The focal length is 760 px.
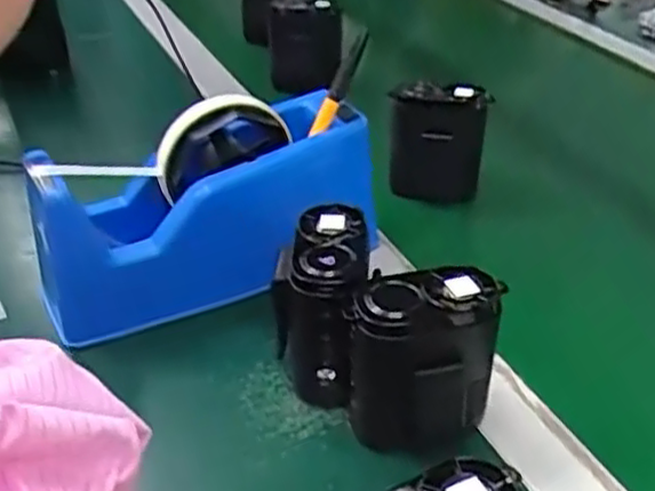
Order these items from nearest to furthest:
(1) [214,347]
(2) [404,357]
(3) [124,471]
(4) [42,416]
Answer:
(4) [42,416] → (3) [124,471] → (2) [404,357] → (1) [214,347]

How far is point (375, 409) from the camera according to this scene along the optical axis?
14.19 inches

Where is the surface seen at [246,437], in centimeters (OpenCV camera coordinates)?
(-4.0, 9.4, 37.4)

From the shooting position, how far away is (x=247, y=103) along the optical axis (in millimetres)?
437

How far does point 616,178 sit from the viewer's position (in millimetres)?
738

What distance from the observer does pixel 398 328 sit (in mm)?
326

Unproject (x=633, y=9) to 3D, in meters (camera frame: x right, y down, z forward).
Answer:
(0.442, -0.341, 1.077)

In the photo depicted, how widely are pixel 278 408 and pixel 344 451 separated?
42 millimetres

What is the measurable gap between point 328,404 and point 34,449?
7.20 inches

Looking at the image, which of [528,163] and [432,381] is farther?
[528,163]

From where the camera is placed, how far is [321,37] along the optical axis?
783 mm

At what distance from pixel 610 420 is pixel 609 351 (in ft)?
0.299

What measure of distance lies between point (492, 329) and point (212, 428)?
0.481 feet

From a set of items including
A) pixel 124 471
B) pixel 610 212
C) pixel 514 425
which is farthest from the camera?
pixel 610 212

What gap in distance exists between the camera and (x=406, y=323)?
0.328 m

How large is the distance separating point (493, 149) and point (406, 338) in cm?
30.1

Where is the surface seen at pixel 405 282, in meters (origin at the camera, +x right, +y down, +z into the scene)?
(0.035, 0.017, 0.345)

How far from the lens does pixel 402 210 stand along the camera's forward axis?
2.019 feet

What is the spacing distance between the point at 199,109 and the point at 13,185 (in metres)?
0.211

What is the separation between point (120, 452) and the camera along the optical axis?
0.836ft

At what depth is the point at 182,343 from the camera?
0.438m

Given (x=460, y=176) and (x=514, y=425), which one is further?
(x=460, y=176)

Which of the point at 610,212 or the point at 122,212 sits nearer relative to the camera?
the point at 122,212
